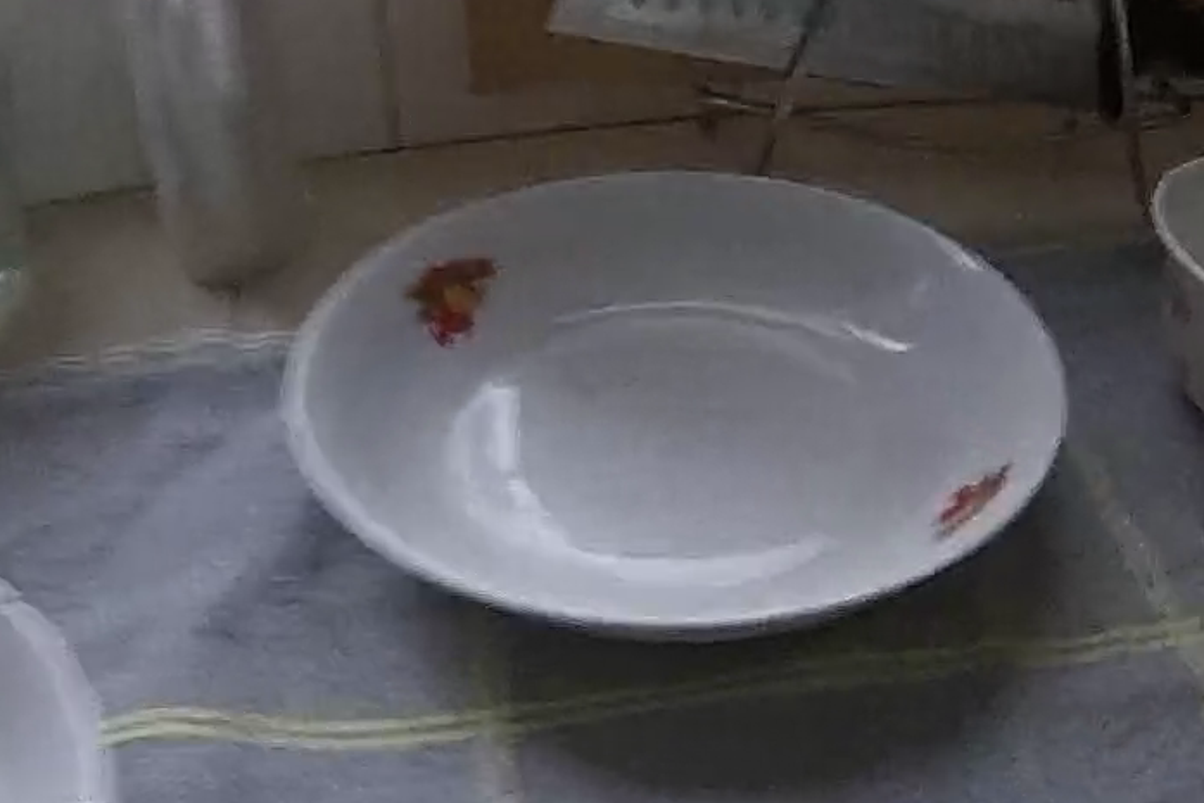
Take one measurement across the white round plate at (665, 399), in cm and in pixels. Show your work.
Actual size ≈ 16.9 cm
Opposite edges: (284, 405), (1064, 405)
Size in pixels = 1064 - 284 = 780 px
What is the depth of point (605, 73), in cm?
35.2
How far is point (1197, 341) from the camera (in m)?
0.285
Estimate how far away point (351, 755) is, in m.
0.243
